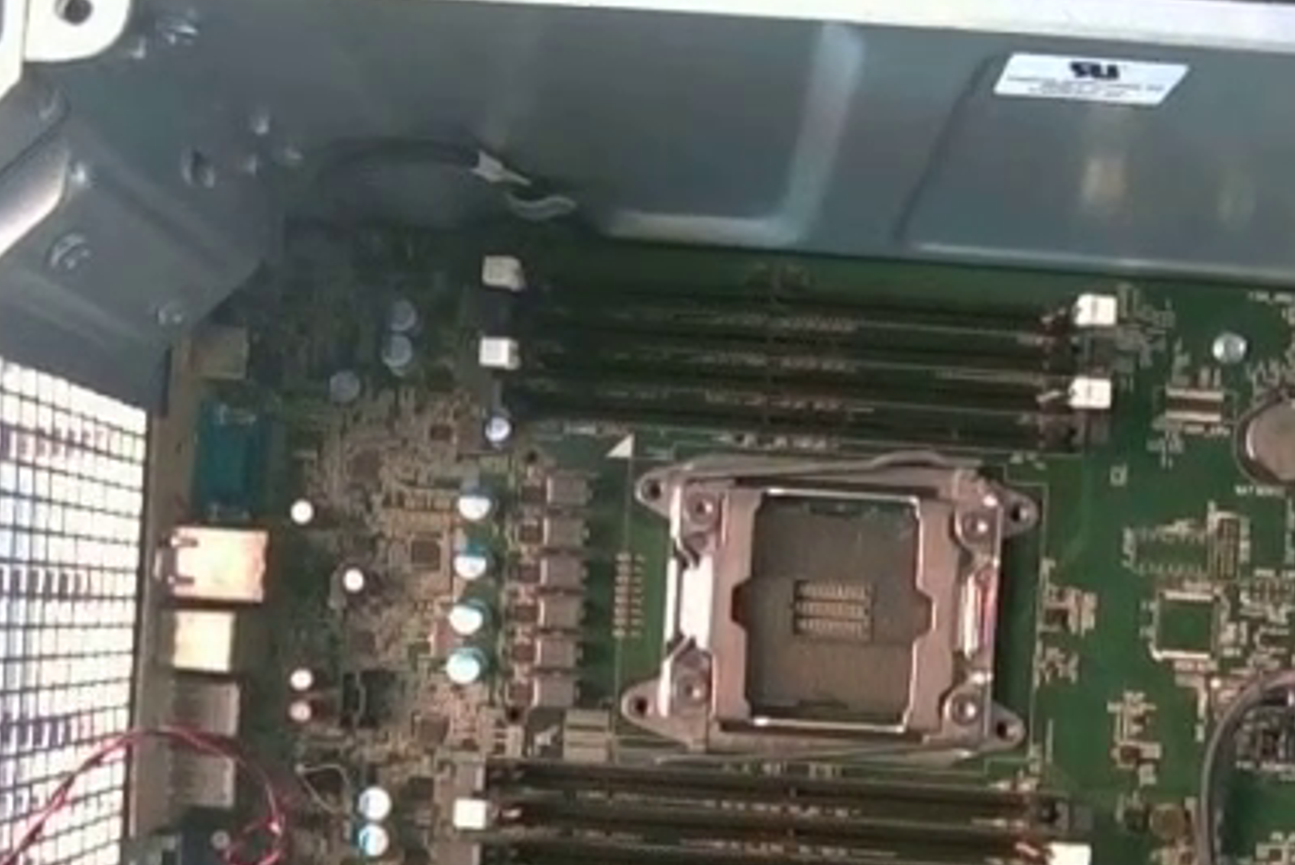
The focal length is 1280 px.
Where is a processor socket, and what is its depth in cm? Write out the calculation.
Position in the image: (833, 584)
Endpoints: (830, 461), (830, 743)
Size in the image = 743 - 461 = 282 px
Real size: about 7.2 cm
Depth = focal length * real size / size in the image = 1280 * 7.2 / 282 = 32.7 cm
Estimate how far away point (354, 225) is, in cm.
32.9
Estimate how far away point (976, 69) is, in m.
0.222
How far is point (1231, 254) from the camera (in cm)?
31.3
